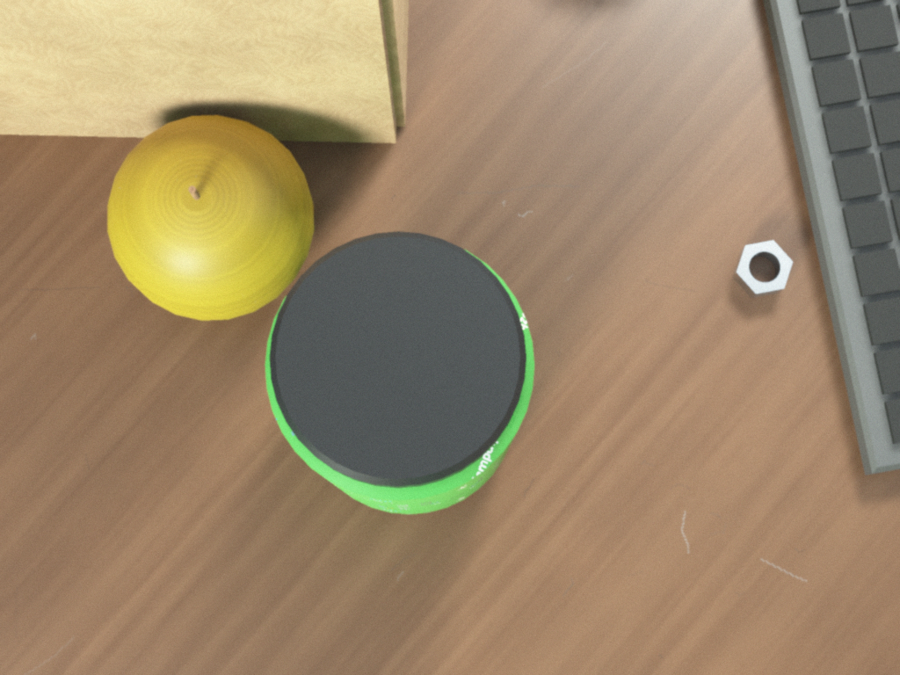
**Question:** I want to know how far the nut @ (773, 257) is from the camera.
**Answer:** around 24.1 in

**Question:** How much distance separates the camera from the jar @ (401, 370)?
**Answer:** around 18.2 in

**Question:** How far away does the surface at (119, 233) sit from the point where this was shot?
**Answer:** around 22.2 in

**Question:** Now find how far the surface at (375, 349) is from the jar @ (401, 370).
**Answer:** around 0.4 in

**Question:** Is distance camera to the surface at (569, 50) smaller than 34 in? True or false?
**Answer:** true

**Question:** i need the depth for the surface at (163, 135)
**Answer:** around 22.3 in

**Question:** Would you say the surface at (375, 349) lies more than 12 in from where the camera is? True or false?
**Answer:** true

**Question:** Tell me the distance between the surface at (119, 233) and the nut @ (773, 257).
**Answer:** around 9.8 in

